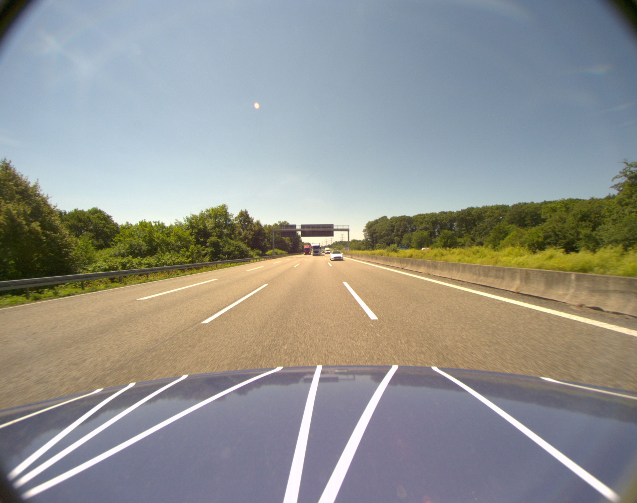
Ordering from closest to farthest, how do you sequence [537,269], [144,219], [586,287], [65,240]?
[586,287] < [537,269] < [65,240] < [144,219]

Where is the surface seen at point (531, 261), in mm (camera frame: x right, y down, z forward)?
(7732, 291, 8181)

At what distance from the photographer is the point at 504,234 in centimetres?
5959

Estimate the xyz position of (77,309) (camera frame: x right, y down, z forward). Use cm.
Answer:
(-807, 183, 743)

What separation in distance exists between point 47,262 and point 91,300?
6.65 meters

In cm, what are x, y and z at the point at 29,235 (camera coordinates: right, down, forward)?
(-1549, -99, 1193)

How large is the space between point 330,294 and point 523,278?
6076 mm

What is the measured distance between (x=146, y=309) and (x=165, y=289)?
15.4 feet

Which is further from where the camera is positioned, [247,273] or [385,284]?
[247,273]

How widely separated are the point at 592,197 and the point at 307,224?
64.9 meters

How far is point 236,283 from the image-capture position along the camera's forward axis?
12.5 meters

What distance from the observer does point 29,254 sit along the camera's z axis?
11.7m

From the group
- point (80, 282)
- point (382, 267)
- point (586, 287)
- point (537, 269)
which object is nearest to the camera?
point (586, 287)

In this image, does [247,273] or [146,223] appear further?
[146,223]

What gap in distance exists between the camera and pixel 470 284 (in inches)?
354

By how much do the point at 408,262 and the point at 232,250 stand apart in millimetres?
26195

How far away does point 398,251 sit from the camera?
23.0m

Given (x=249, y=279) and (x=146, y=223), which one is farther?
(x=146, y=223)

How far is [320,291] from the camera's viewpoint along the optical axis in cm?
924

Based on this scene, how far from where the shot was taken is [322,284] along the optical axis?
10.8m

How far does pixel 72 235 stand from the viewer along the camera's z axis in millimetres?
14328

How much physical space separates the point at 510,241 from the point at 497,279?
188ft

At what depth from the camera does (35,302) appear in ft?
27.6
